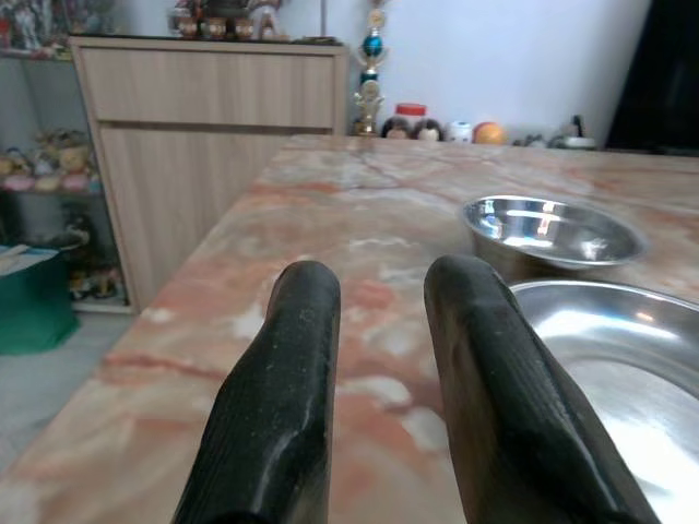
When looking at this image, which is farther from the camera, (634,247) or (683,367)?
(634,247)

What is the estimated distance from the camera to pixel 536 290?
28.2cm

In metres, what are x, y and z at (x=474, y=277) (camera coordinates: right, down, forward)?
(0.025, 0.003, 0.091)

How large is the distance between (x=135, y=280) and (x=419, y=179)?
3.011ft

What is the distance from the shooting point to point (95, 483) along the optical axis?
0.188m

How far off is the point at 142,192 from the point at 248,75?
398 mm

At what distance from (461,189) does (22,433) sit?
1.188 metres

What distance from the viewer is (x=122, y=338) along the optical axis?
0.277m

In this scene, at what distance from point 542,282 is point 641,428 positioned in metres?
0.099

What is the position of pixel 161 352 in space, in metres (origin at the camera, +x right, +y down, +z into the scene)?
(-0.115, 0.055, 0.267)

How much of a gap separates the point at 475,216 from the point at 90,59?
957 millimetres

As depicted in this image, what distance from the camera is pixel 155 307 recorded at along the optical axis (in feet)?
1.021

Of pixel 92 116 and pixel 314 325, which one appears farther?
pixel 92 116

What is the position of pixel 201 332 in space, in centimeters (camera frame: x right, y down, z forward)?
(-9.8, 4.6, 28.7)

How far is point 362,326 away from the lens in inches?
11.71

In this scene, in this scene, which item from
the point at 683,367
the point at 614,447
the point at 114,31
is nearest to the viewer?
the point at 614,447

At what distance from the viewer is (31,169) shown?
1405mm

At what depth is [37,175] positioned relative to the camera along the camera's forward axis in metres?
1.397

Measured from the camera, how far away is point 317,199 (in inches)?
21.17

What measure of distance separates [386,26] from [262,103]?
2.174 ft

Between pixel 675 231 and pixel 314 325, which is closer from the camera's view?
pixel 314 325

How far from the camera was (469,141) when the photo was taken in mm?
1469

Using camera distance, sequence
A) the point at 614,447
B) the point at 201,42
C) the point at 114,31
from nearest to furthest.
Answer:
the point at 614,447 → the point at 201,42 → the point at 114,31
